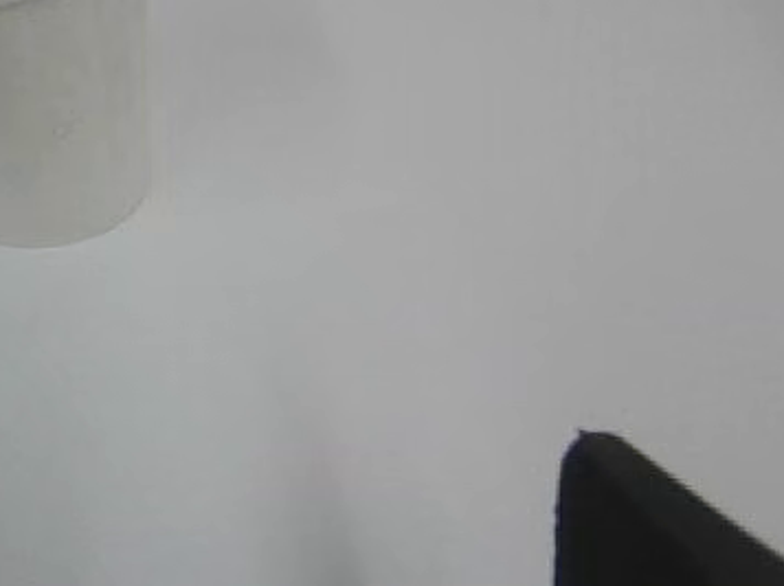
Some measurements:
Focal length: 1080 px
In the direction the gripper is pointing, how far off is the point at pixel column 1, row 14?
approx. 10.1 centimetres
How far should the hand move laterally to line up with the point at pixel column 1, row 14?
4.8 centimetres to the left
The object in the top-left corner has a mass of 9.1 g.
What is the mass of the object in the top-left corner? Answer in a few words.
9.1 g
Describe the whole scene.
A plain, pale grey-white surface fills most of the view. A cloudy, see-through object with a rounded edge, perhaps a cup, is partly visible in the top-left corner. A dark shape, probably part of the gripper, pokes in at the bottom right.
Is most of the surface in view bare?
Yes, mostly bare.
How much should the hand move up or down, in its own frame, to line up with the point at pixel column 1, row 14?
3.8 centimetres up
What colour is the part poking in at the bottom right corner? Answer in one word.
Black
